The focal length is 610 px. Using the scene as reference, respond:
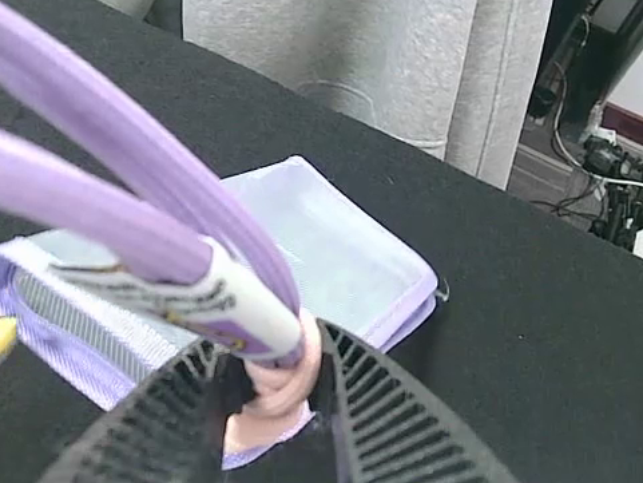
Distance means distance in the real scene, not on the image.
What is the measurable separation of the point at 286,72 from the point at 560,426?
1.490ft

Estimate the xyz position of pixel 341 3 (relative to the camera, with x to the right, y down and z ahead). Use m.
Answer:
(0.019, -0.230, 0.583)

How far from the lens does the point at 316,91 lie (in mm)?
656

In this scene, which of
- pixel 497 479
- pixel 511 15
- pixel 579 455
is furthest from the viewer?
pixel 511 15

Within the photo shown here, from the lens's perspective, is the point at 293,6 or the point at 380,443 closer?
the point at 380,443

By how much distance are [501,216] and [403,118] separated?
0.752 ft

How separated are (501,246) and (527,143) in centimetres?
126.0

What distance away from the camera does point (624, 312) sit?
363 millimetres

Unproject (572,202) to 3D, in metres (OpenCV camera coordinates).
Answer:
(0.585, -0.091, 1.420)

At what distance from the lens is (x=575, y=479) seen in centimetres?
30.3

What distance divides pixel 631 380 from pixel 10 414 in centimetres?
31.9

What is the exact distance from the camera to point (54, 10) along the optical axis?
40.9 cm

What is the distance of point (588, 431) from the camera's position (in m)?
0.32

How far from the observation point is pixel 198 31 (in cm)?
60.1

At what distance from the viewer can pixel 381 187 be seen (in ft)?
1.26

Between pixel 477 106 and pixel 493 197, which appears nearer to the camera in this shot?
pixel 493 197

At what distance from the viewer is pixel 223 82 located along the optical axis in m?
0.40

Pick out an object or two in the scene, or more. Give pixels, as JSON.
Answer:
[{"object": "scissors", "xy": [99, 186]}, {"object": "pouch", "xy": [326, 252]}]
